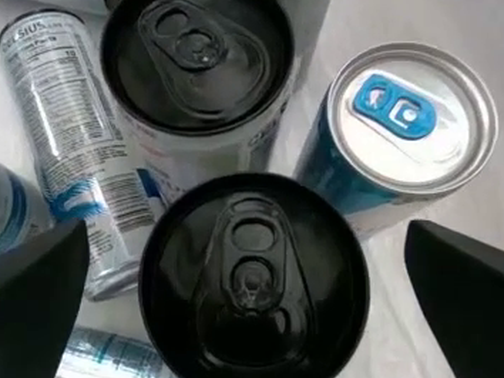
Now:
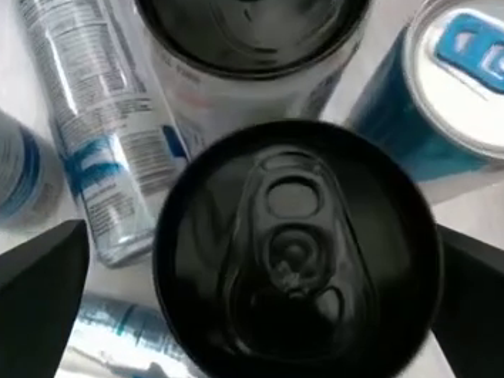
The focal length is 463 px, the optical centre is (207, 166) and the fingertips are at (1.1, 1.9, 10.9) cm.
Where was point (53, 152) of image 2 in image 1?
[38, 195]
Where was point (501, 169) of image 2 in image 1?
[410, 201]
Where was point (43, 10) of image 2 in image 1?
[29, 68]
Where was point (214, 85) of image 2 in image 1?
[169, 141]
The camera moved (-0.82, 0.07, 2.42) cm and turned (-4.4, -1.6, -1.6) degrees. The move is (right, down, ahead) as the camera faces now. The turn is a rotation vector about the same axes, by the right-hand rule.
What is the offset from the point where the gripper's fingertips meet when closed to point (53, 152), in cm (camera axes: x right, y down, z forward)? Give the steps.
In image 1: (38, 195)
Lens distortion: small
Corrected for the turn = (38, 195) rotated by (4.4, 1.6, 1.6) degrees = (53, 155)
Parallax in y = 155 - 152 = 3 px, too small to triangulate
Estimated depth: about 24.2 cm
Right of the camera = (x - centre x) * depth / focal length = (53 - 207) * 24.2 / 463 = -8.0 cm
Down from the camera = (y - centre y) * depth / focal length = (152 - 166) * 24.2 / 463 = -0.7 cm
From the fingertips = (right, down, depth) - fingertips = (-8.0, -0.7, 24.2) - (1.1, 1.9, 10.9) = (-9.1, -2.6, 13.3) cm
Is that point where the fingertips would close? no
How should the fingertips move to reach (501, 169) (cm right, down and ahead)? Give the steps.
In image 1: (410, 201)
Lens distortion: small
Corrected for the turn = (410, 201) rotated by (4.4, 1.6, 1.6) degrees = (424, 171)
Parallax in x = 424 - 501 = -77 px
Pixels from centre = 424 - 207 = 217 px
Depth = (focal length * move right - pixels from centre * move ahead) / parallax = (463 * (-0.82) - 217 * 2.42) / (-77) = (-379.66 - 525.14) / (-77) = -904.8 / (-77) = 11.8 cm
Right of the camera = (x - centre x) * depth / focal length = (501 - 207) * 11.8 / 463 = 7.5 cm
Down from the camera = (y - centre y) * depth / focal length = (169 - 166) * 11.8 / 463 = 0.1 cm
From the fingertips = (right, down, depth) - fingertips = (7.5, 0.1, 11.8) - (1.1, 1.9, 10.9) = (6.4, -1.8, 0.9) cm
Is that point where the fingertips would close? no
